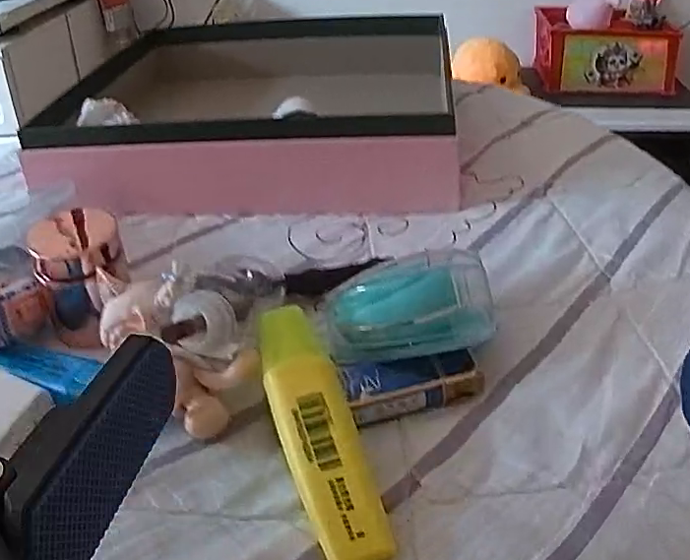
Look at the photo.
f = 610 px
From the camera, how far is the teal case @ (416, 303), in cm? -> Its depth is about 23.1 cm.
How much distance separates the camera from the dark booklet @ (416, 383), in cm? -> Approximately 22.4 cm.
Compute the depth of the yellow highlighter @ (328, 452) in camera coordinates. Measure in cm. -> The depth is 19.2 cm.
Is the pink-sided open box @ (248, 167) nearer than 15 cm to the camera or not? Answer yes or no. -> no
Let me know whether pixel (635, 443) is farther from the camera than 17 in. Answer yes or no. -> no
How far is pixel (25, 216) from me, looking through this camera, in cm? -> 30.3 cm from the camera.
